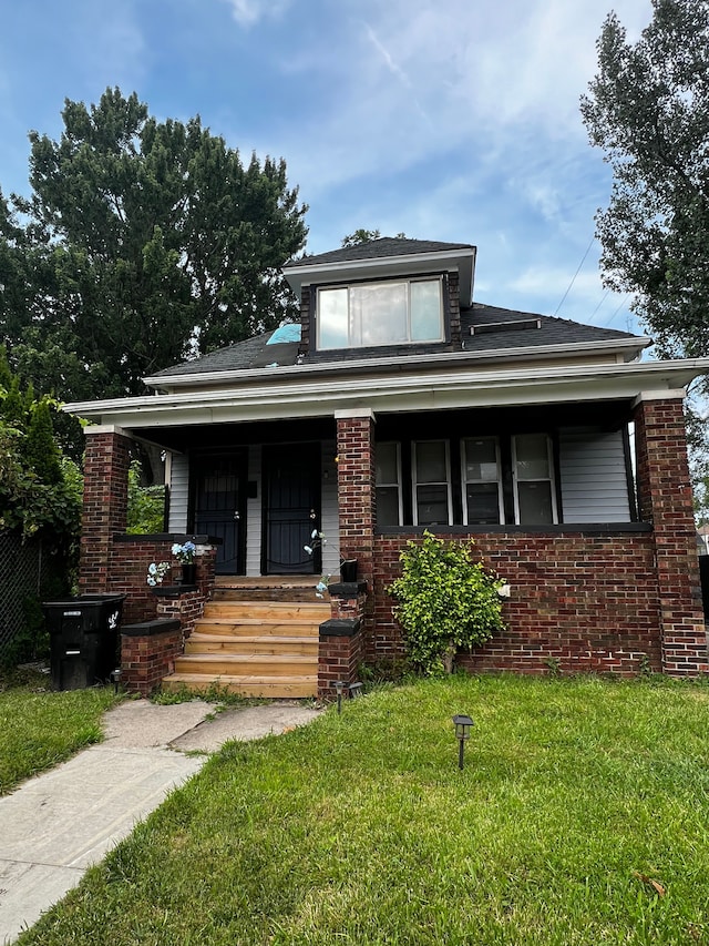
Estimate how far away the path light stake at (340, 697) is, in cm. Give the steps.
Opposite edges: (337, 680), (340, 714)
Actual span ≈ 28.0 cm
Apparent span = √((340 − 337)² + (714 − 680)²) = 34 px
Focal length ≈ 540 px
Distance from the camera = focal length × actual span ÷ apparent span = 540 × 28.0 ÷ 34 = 444.7 cm
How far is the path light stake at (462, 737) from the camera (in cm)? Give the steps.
Opposite edges: (456, 714), (463, 769)
Actual span ≈ 32.0 cm
Apparent span = √((463 − 456)² + (769 − 714)²) = 55 px
Distance from the camera = focal length × actual span ÷ apparent span = 540 × 32.0 ÷ 55 = 314.2 cm
